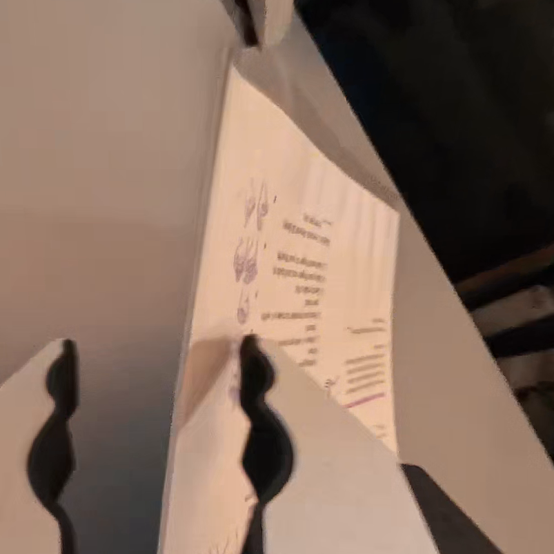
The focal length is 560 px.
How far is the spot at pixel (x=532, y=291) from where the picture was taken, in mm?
3491
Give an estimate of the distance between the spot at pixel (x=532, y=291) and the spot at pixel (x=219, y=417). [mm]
3612
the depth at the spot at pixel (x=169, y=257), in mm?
274
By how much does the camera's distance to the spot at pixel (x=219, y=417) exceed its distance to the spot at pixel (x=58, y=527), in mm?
77
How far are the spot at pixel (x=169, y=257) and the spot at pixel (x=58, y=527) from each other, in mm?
211
